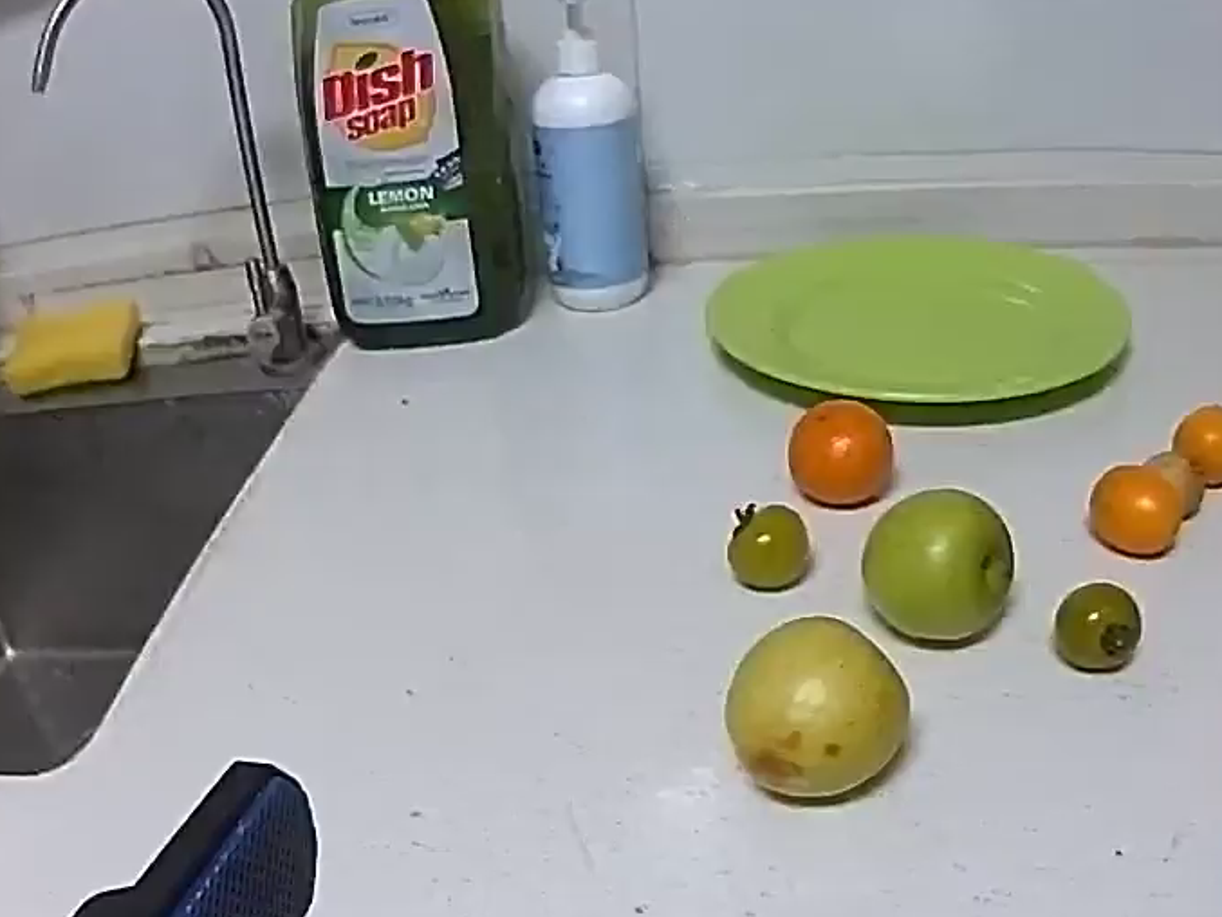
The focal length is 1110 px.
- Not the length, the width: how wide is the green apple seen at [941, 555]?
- 49 mm
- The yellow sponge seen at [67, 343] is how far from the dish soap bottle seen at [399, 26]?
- 323 mm
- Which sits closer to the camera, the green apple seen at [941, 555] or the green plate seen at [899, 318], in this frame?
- the green apple
